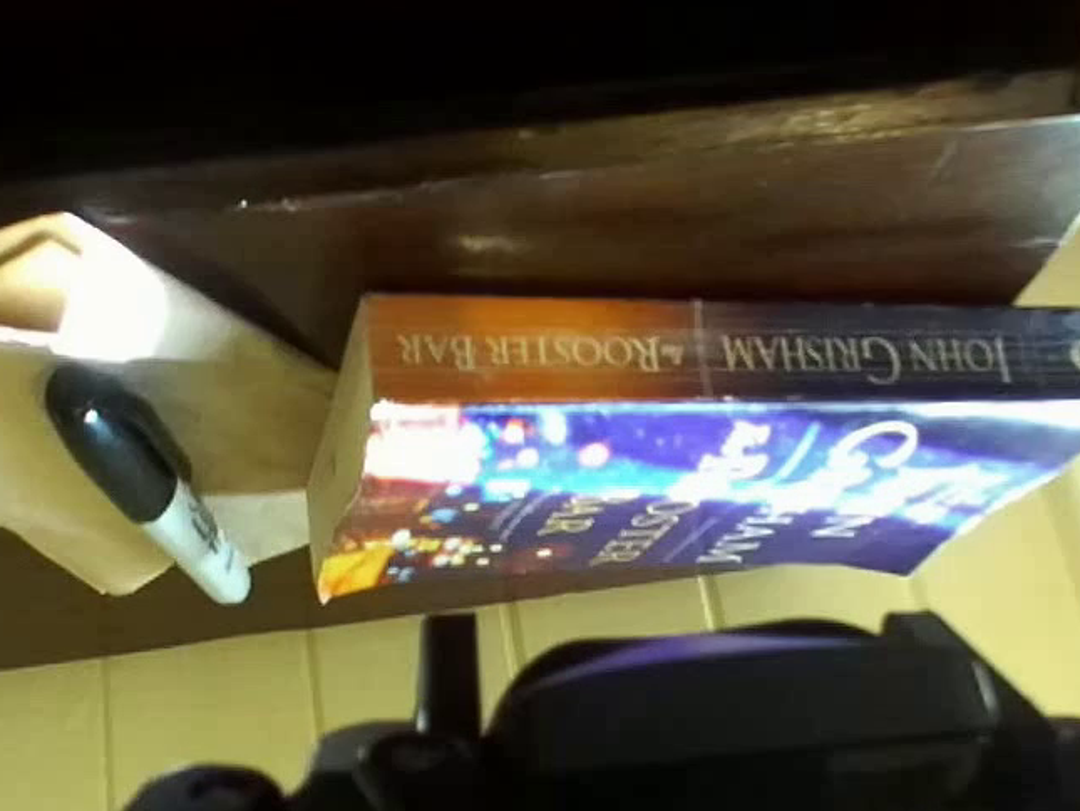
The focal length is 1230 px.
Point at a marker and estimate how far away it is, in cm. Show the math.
Position in the image: (149, 475)
Edge pixels: (116, 508), (183, 458)
Apparent size = sqrt((183 - 116)^2 + (508 - 458)^2) = 84 px
True size: about 2.0 cm
Depth = focal length * true size / apparent size = 1230 * 2.0 / 84 = 29.3 cm
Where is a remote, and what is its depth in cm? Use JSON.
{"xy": [761, 734], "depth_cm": 13.0}
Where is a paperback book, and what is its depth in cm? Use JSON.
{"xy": [727, 485], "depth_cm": 31.1}
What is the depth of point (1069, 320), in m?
0.309
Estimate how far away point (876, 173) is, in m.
0.253
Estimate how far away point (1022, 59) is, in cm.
24.0
